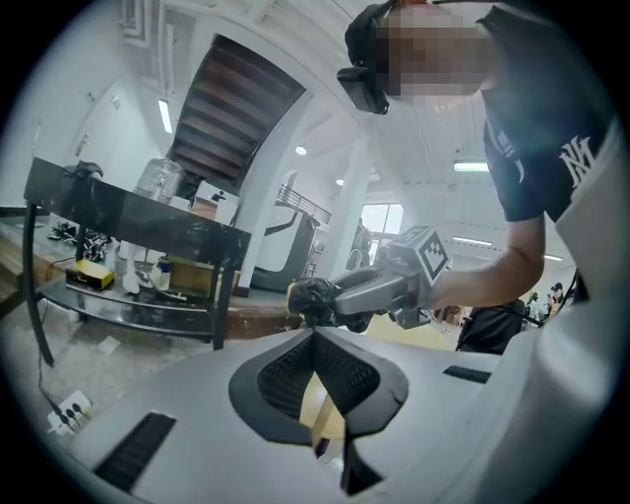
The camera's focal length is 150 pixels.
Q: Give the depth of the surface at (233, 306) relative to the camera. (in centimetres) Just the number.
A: 98.0
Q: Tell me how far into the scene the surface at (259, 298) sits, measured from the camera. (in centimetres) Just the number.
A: 128.3
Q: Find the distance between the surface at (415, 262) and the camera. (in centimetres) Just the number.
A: 17.5
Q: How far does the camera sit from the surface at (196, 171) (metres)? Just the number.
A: 1.851
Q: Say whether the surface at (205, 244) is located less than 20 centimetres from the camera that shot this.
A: no
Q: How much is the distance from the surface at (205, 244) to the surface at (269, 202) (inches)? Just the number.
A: 35.2
